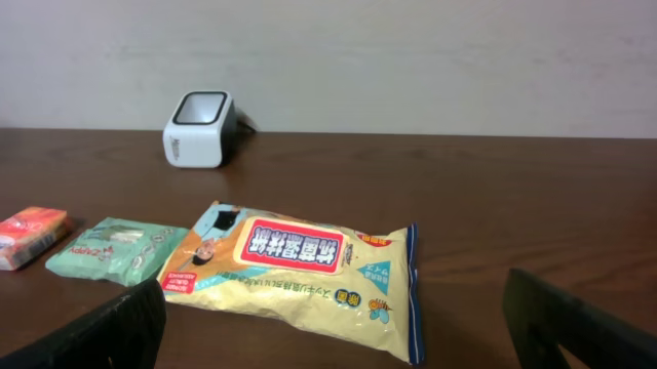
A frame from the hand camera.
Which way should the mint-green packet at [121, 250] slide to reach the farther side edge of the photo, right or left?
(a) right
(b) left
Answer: (a)
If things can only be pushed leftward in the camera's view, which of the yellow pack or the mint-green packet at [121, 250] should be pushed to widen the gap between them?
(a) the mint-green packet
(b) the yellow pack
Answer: (a)
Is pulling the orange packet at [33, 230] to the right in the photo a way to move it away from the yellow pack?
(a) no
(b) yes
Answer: (a)
